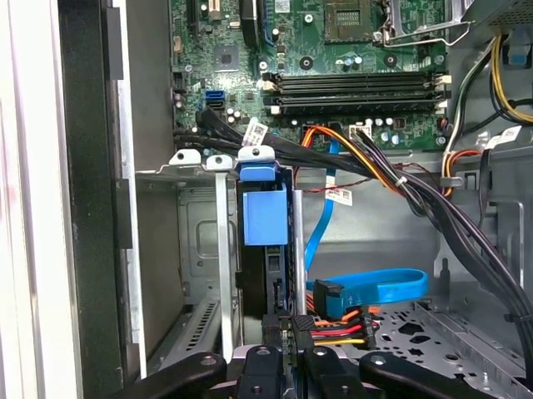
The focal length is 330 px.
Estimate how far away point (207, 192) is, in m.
0.31
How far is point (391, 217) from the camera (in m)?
0.32
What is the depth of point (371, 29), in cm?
29.2
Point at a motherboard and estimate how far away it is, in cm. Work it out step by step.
Location: (291, 64)
Opposite edges: (173, 75), (445, 75)
Size in the image = 445 − 173 = 272 px
Actual size ≈ 23.5 cm
Depth = focal length × actual size ÷ size in the image = 330 × 23.5 ÷ 272 = 28.5 cm
